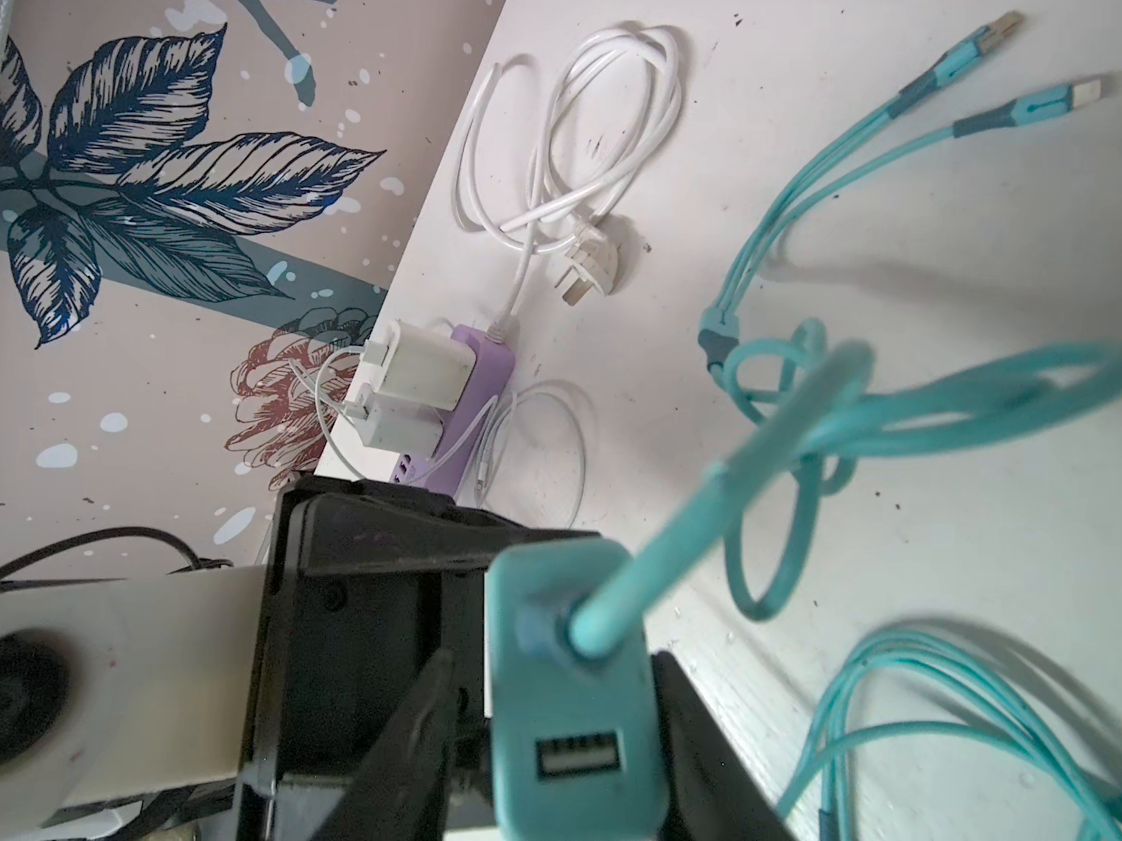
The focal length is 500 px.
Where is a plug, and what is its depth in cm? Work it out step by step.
Pixel: (573, 722)
Edges: (489, 696), (655, 686)
Size in pixels = √((655 − 489)² + (696 − 686)²) = 166 px
Actual size ≈ 2.6 cm
Depth = focal length × actual size ÷ size in pixels = 500 × 2.6 ÷ 166 = 7.8 cm
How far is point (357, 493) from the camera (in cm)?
14.8
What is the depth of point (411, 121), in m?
0.560
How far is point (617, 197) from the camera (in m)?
0.325
